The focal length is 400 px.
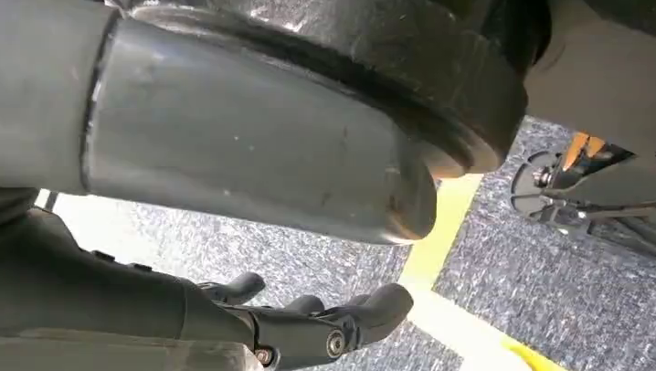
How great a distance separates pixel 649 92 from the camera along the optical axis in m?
0.117

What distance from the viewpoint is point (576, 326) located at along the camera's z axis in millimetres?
470

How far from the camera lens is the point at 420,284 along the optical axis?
1.991 feet

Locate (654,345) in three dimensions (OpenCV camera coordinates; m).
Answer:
(0.341, 0.168, 0.425)

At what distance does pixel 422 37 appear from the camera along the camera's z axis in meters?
0.072

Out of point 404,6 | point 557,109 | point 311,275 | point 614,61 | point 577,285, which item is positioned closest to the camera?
point 404,6

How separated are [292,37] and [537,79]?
9.3 centimetres

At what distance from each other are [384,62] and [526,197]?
0.526m

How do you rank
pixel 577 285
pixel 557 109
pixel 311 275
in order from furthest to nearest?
pixel 311 275, pixel 577 285, pixel 557 109

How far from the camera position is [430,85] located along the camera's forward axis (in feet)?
0.245

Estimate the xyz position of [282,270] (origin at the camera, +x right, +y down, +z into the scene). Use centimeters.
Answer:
(-9.1, 17.1, 78.3)

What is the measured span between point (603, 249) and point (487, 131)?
0.491 meters

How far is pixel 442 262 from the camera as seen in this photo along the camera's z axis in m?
0.595

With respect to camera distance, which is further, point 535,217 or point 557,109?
point 535,217

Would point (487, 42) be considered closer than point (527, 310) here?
Yes

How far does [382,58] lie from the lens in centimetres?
7.1

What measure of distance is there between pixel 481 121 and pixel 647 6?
0.041 metres

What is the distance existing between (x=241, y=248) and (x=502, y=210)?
0.544m

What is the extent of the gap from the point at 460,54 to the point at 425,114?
0.041 ft

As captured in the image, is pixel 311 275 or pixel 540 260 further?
pixel 311 275

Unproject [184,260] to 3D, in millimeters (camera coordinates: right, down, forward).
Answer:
(-371, 194, 991)

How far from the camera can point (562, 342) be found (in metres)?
0.474

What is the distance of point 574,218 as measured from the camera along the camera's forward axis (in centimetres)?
49.4
